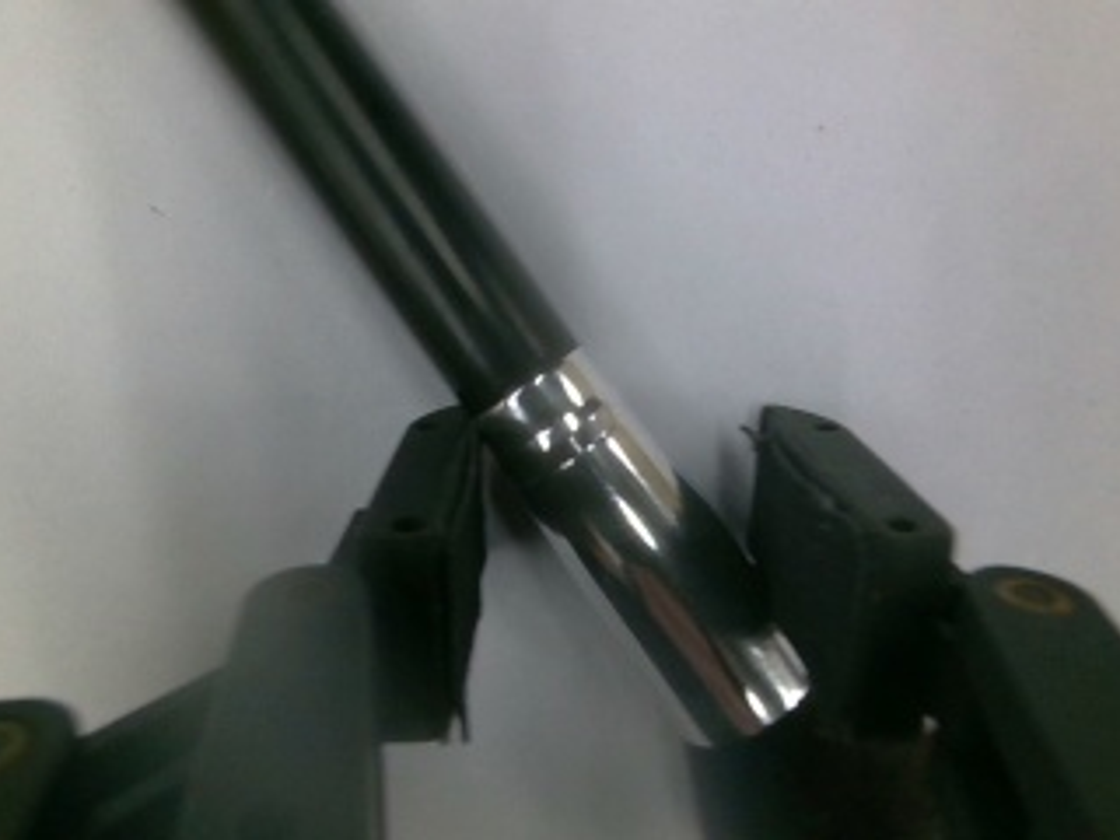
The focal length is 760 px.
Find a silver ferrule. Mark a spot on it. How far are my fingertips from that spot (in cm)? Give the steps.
Where the fingertips would meet: pixel (612, 463), depth ≈ 11.2 cm
Silver ferrule: pixel (649, 537), depth ≈ 9.3 cm
Forward = object depth - fingertip depth = 9.3 - 11.2 = -1.9 cm
Right of the fingertips ≈ 0.3 cm
Down from the fingertips ≈ 0.8 cm
Distance = sqrt(forward^2 + right^2 + down^2) = sqrt((-1.9)^2 + 0.3^2 + 0.8^2) = 2.1 cm
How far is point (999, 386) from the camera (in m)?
0.106
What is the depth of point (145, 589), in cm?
11.3
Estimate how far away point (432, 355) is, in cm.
8.5
